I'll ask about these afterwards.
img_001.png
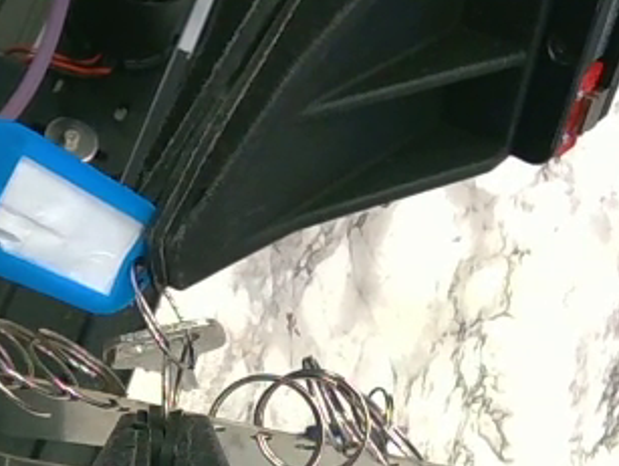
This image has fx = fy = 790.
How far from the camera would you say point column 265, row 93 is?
13.4 centimetres

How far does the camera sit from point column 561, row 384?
51.3 centimetres

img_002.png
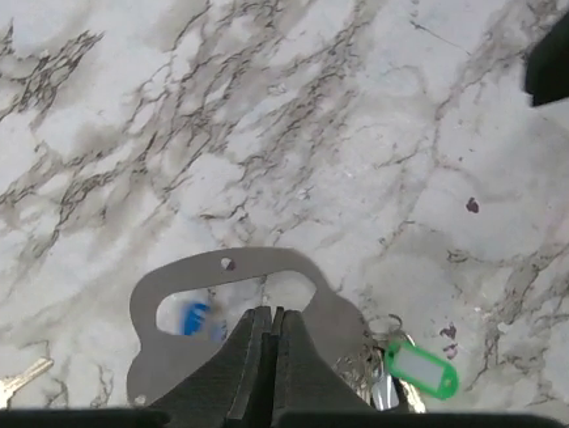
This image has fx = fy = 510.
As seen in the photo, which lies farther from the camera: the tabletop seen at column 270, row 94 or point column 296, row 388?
the tabletop seen at column 270, row 94

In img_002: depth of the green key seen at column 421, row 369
29.2 centimetres

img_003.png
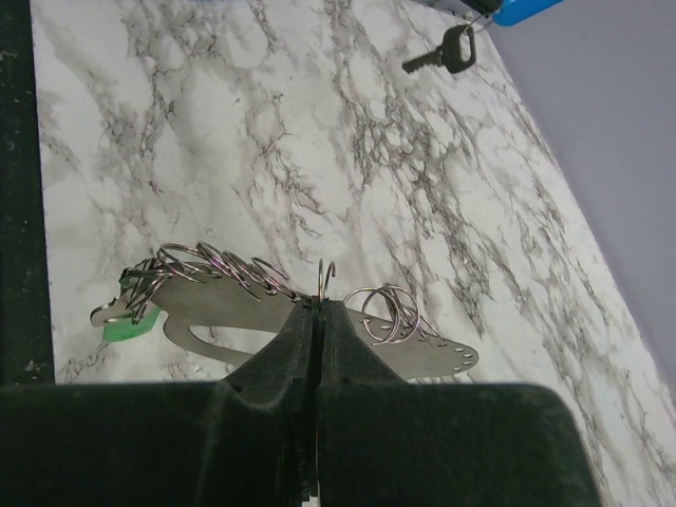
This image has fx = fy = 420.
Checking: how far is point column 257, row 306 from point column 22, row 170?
26.9 centimetres

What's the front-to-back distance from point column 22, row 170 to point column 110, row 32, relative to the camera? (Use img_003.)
7.3 centimetres

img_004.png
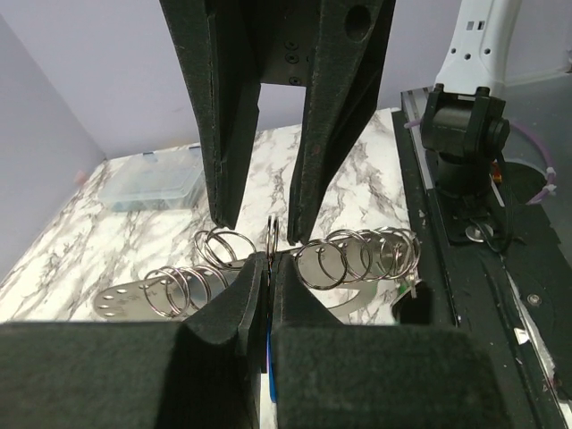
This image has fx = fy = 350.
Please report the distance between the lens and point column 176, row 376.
3.3 centimetres

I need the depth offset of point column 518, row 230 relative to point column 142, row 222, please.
-22.5 centimetres

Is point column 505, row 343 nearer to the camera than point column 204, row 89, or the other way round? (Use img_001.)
point column 204, row 89

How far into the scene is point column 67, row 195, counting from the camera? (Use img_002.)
31.8 centimetres

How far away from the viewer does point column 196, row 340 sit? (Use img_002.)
29.8 centimetres

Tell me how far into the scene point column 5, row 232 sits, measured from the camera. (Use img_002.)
31.4 centimetres

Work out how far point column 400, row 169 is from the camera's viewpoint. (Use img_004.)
55.4 centimetres

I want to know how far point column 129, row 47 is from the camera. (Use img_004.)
70.2 centimetres

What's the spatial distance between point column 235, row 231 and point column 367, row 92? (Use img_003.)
27.8 centimetres

